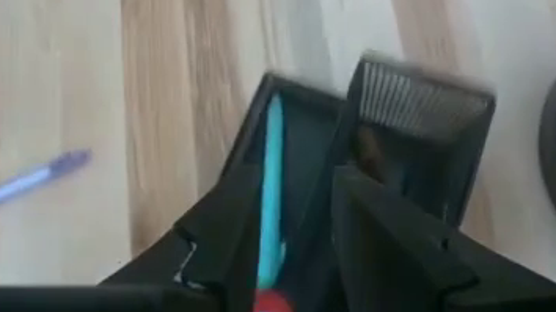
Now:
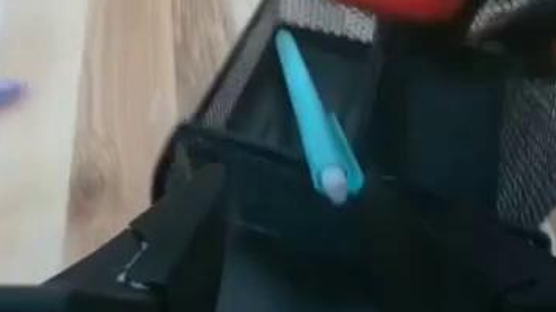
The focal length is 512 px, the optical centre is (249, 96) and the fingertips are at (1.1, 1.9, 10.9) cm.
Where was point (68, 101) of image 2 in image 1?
[120, 162]
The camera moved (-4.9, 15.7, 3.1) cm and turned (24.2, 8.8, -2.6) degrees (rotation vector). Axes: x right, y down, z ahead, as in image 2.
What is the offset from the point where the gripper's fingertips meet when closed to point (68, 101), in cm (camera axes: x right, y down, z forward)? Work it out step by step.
Same point in image 1: (120, 162)
Lens distortion: small
With the camera's turn undone = (120, 162) rotated by (-24.2, -8.8, 2.6) degrees = (-8, 413)
Shift in y = 413 - 101 = 312 px
Pixels from centre = 413 - 96 = 317 px
Depth = (focal length * move down - pixels from centre * move ahead) / shift = (512 * 15.7 - 317 * 3.1) / 312 = (8038.4 - 982.7) / 312 = 7055.7 / 312 = 22.6 cm
Right of the camera = (x - centre x) * depth / focal length = (68 - 249) * 22.6 / 512 = -8.0 cm
Down from the camera = (y - centre y) * depth / focal length = (101 - 96) * 22.6 / 512 = 0.2 cm
Offset = (right, down, depth) - fingertips = (-8.0, 0.2, 22.6) - (1.1, 1.9, 10.9) = (-9.1, -1.7, 11.7) cm
Between the fingers? no
